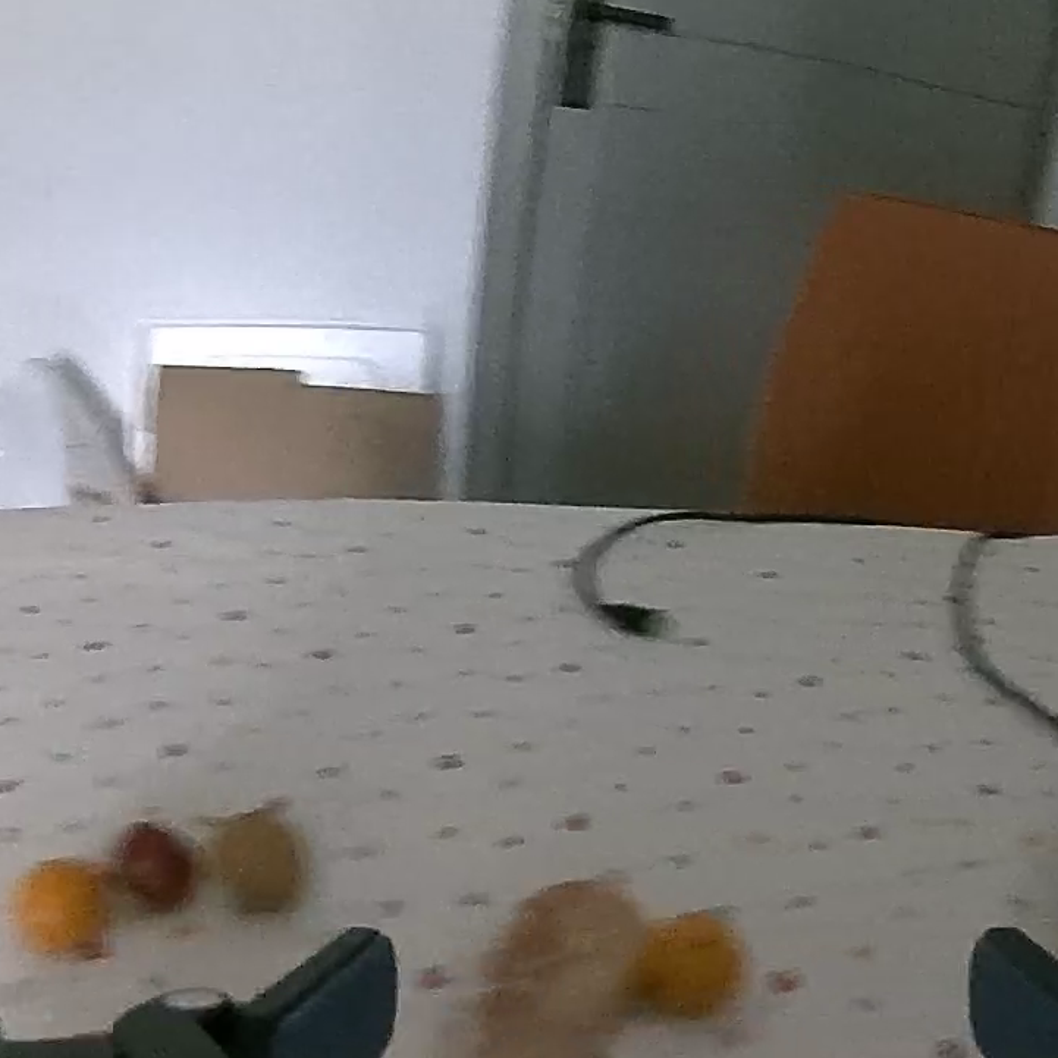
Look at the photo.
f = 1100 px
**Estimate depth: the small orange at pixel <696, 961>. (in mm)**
~261 mm

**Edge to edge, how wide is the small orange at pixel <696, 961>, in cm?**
~2.6 cm

